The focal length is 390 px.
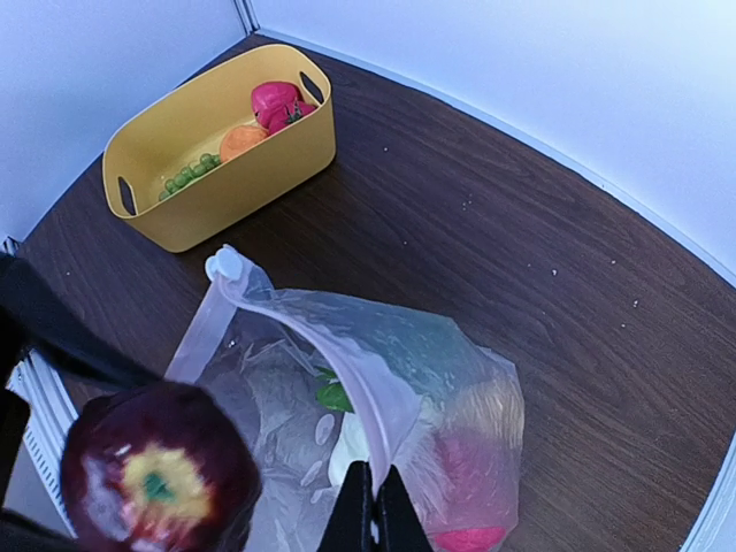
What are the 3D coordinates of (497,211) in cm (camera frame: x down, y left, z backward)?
(-7.8, -15.4, -46.8)

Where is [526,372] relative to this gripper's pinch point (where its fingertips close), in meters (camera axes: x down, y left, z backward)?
(0.049, -0.159, -0.289)

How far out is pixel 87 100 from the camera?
56.2cm

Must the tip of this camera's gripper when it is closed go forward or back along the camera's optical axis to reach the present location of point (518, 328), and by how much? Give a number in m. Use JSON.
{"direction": "forward", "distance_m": 0.310}

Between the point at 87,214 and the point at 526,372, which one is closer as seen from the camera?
the point at 526,372

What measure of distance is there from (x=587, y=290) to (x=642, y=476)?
22.6cm

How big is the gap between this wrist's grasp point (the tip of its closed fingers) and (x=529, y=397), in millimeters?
328

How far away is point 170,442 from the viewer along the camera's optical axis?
0.223 ft

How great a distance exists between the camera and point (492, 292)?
0.42m

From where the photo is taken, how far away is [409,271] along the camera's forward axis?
0.44 m

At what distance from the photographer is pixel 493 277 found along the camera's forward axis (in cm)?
43.0

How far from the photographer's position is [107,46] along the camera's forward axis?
1.755 feet

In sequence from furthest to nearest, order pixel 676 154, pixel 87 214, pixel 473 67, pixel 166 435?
pixel 87 214, pixel 473 67, pixel 676 154, pixel 166 435

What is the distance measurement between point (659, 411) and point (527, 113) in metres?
0.43

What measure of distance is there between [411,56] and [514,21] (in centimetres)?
20.3

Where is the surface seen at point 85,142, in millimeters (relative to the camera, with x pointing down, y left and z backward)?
(-263, 575, -600)

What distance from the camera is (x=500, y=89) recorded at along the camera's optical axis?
0.50m

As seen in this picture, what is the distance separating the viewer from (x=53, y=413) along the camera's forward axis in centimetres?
40.1

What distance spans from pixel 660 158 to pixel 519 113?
213 millimetres

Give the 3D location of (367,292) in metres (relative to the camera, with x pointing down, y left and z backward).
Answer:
(0.021, 0.007, -0.438)

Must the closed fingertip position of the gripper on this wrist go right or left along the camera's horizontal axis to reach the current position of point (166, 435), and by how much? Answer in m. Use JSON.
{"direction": "left", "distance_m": 0.045}

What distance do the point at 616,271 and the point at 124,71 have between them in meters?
0.91

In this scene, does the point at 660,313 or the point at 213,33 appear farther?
the point at 213,33

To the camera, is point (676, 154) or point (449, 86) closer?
point (676, 154)

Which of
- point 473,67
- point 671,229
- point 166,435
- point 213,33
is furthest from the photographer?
point 213,33

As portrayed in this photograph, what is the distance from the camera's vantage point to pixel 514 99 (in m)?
0.49

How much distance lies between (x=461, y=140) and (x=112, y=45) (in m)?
0.68
